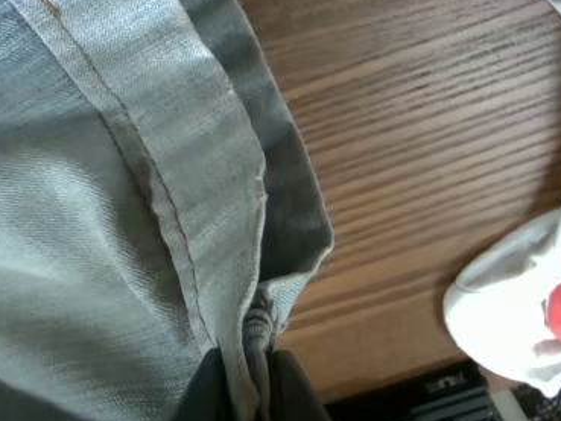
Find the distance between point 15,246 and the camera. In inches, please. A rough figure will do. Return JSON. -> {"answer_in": 7}
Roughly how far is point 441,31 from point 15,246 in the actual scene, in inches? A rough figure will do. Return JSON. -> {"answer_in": 7}
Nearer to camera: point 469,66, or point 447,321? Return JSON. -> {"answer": "point 469,66"}
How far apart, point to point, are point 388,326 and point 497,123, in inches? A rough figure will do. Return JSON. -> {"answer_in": 5}
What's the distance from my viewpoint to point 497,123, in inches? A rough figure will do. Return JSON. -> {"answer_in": 8}
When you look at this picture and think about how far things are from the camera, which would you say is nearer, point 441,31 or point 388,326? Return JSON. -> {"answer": "point 441,31"}
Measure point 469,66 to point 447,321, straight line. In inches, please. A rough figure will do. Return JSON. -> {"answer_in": 6}
